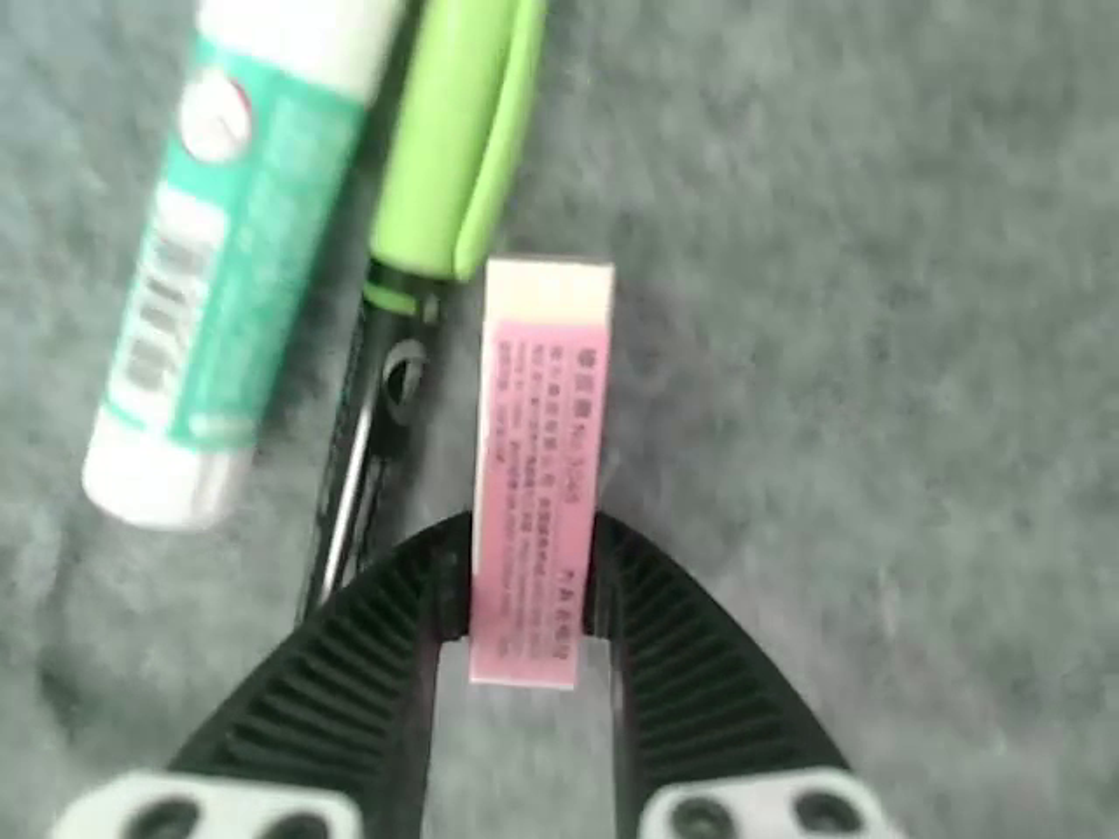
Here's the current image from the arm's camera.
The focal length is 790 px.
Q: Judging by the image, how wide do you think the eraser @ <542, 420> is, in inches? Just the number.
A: 0.7
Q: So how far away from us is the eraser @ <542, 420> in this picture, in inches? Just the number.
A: 4.1
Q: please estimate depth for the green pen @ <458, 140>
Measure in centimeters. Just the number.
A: 9.6
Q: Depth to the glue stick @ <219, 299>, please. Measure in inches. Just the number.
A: 3.8
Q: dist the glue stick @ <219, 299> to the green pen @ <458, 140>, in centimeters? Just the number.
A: 3.5
